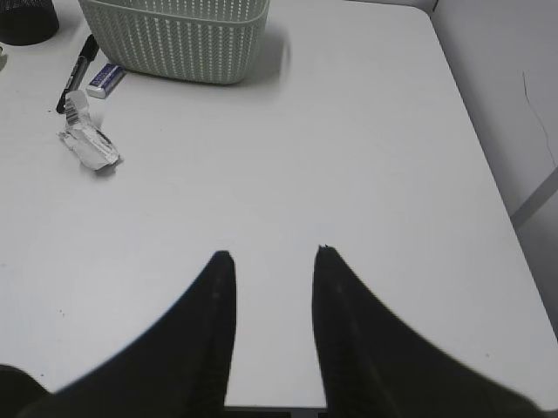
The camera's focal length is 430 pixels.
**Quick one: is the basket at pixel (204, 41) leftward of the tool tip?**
Yes.

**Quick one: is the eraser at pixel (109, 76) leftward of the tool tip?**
Yes.

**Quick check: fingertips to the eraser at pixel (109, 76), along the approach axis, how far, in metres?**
It's 0.408 metres.

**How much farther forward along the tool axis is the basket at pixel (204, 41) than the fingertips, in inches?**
Looks like 15.2 inches.

